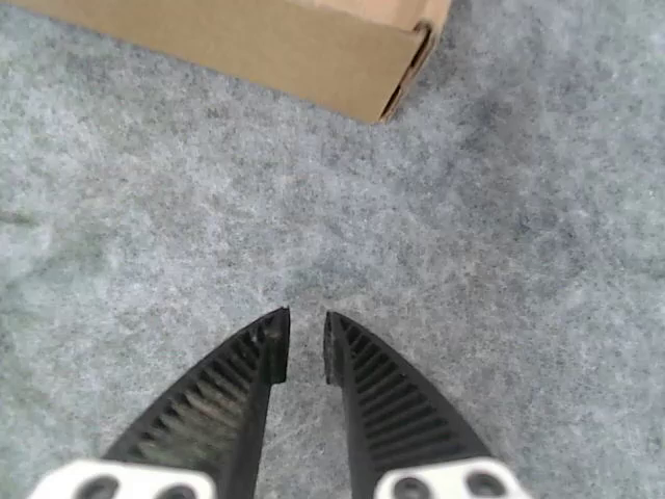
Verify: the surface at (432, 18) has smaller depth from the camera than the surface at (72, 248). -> yep
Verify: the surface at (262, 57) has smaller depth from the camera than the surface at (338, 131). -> yep
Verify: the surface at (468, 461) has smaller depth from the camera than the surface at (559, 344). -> yep
